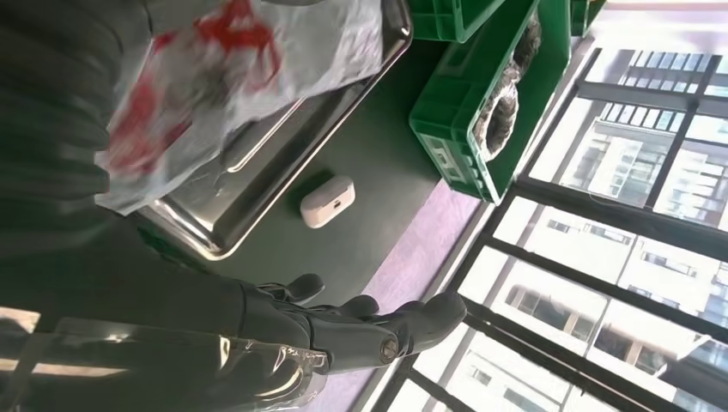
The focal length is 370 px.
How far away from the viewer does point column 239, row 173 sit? 34.7 centimetres
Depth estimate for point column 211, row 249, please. 33.5 centimetres
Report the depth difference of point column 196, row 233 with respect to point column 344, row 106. -9.9 centimetres
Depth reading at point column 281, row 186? 37.9 centimetres
